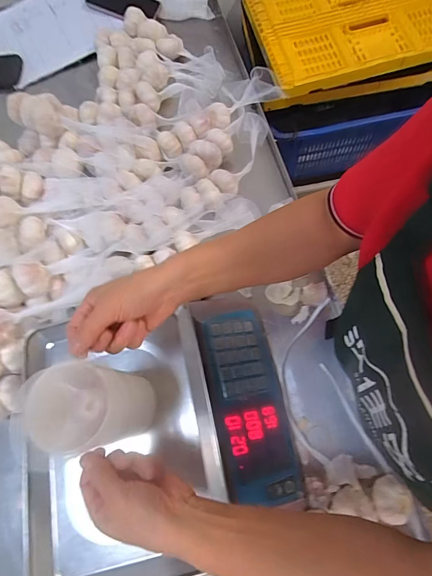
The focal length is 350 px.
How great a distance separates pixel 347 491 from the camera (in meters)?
0.472

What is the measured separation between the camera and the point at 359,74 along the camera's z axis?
0.873 metres

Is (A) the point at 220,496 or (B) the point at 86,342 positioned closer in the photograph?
(B) the point at 86,342

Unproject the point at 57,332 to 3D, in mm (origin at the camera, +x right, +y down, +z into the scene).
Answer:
(-220, 61, 512)

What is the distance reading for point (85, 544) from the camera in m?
0.434

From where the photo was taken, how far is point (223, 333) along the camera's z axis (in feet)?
1.734

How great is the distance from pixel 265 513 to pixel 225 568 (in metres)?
0.054

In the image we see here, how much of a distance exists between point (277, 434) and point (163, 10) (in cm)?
94.1

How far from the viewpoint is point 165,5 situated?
81.2cm

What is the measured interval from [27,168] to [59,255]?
7.43 inches

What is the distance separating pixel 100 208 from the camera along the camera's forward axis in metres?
0.599

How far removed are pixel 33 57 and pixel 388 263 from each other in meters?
0.938

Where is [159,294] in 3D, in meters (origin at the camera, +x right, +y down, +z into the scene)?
(-0.056, 0.006, 0.363)

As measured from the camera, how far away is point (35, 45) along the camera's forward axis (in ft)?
2.726

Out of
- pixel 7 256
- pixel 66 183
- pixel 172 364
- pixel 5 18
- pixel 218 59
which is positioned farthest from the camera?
pixel 5 18

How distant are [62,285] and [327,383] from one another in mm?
457

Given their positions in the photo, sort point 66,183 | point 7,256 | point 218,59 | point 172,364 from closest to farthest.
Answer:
point 172,364 < point 7,256 < point 66,183 < point 218,59

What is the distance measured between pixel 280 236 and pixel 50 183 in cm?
46.5

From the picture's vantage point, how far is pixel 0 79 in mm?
829

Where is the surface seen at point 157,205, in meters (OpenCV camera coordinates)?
(-0.100, -0.144, 0.615)

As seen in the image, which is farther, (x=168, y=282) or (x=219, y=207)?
(x=219, y=207)

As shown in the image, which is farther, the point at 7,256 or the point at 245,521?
the point at 7,256

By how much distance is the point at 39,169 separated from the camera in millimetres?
654
